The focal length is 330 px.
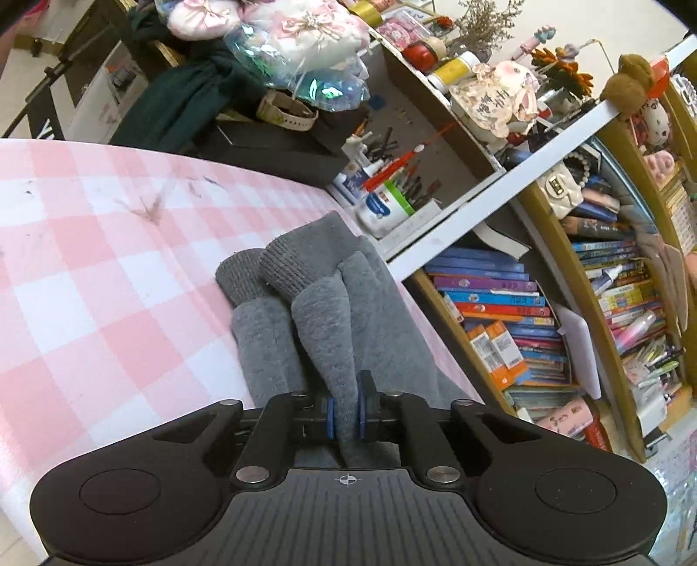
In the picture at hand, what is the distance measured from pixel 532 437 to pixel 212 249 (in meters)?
0.177

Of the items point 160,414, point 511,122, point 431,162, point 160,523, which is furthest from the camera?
point 431,162

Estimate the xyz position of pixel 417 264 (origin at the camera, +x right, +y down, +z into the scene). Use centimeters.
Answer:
(12.5, -6.7, 58.4)

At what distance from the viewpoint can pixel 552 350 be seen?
2.136ft

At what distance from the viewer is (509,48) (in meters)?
0.562

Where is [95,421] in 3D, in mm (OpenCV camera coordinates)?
(-75, 35, 69)

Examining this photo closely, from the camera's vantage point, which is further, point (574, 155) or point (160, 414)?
point (574, 155)

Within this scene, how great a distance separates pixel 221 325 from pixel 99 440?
8.6 centimetres

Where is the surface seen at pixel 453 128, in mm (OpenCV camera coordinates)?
(234, -387, 632)

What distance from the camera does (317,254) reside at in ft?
0.546

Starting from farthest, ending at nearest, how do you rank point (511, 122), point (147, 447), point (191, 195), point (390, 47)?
point (390, 47) > point (511, 122) > point (191, 195) > point (147, 447)

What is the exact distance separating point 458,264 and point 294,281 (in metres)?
0.572

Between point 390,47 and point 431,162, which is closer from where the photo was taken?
point 390,47

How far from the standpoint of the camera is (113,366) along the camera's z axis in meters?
0.085

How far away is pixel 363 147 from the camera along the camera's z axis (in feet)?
2.324

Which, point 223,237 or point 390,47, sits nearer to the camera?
point 223,237

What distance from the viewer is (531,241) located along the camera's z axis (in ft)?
2.212

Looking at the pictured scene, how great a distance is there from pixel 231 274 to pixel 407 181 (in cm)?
68.1

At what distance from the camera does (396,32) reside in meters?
0.530

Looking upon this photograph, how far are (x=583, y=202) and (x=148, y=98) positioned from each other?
788mm

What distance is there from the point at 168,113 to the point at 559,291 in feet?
2.740

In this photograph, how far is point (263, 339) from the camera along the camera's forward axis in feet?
0.470

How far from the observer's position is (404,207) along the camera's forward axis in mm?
632
